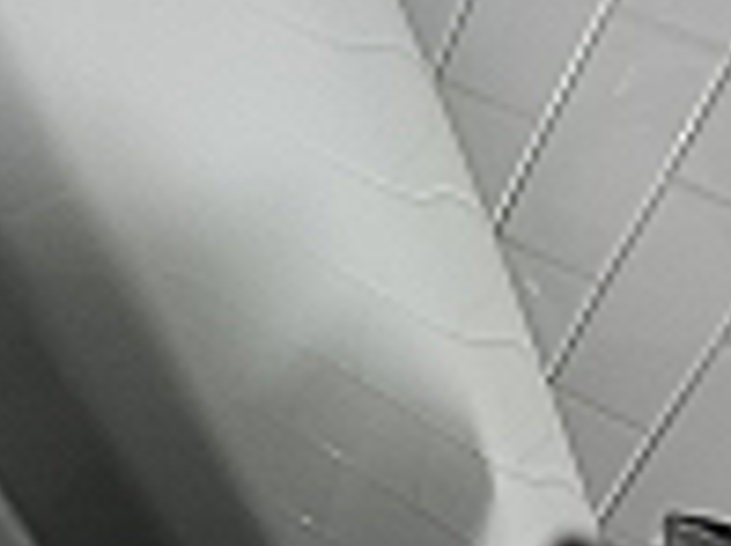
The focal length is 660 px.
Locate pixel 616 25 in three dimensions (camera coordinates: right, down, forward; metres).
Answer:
(0.163, -0.161, 0.435)

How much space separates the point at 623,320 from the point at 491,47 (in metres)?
0.211

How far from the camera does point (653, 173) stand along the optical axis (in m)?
0.445

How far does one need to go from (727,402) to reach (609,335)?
0.089 metres

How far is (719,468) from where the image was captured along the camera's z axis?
0.463 m

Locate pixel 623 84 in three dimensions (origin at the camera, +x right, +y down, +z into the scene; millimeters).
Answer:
(170, -124, 440)

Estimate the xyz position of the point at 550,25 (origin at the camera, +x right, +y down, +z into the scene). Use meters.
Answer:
(0.123, -0.165, 0.446)

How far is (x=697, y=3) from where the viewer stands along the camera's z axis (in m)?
0.421

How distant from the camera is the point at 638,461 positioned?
0.478 metres

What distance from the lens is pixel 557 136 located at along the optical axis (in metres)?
0.457

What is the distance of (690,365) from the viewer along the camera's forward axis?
45.8 centimetres

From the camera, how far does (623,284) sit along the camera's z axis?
18.13 inches

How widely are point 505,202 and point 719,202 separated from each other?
13.6 centimetres

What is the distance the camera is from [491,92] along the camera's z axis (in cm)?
46.2

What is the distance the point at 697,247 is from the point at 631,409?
0.122 metres

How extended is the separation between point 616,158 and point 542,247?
2.99 inches

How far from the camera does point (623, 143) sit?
1.468ft

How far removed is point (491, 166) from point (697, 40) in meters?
0.148
